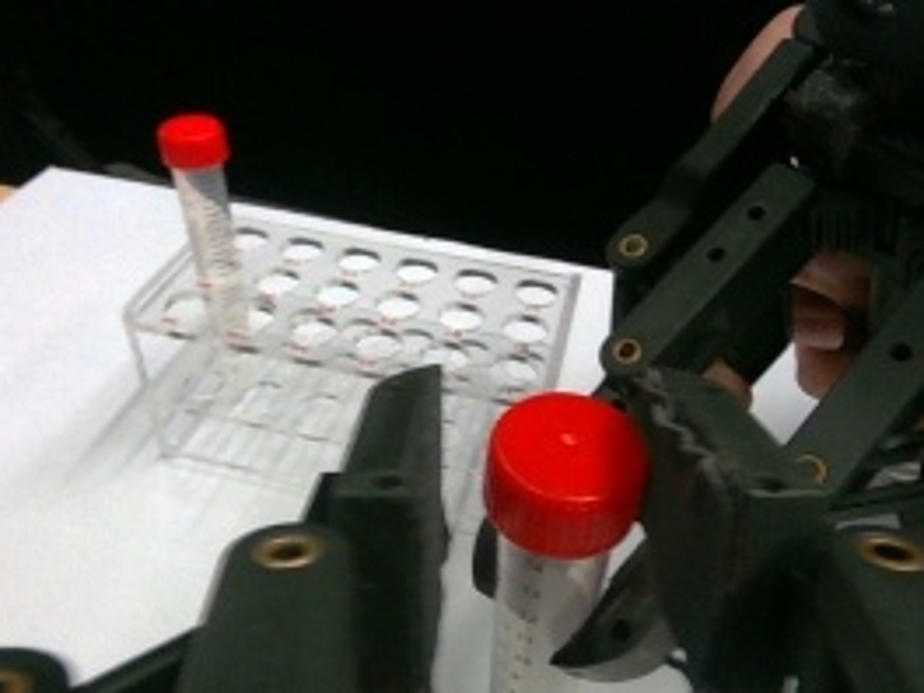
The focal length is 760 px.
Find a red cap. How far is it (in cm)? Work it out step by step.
Position in the image: (568, 463)
Edge pixels: (487, 462), (642, 488)
Size in the image = √((642 − 487)² + (488 − 462)²) = 157 px
Actual size ≈ 2.0 cm
Depth = focal length × actual size / size in the image = 760 × 2.0 / 157 = 9.7 cm
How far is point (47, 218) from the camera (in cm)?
44.1
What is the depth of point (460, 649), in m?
0.258
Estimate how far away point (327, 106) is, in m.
0.967
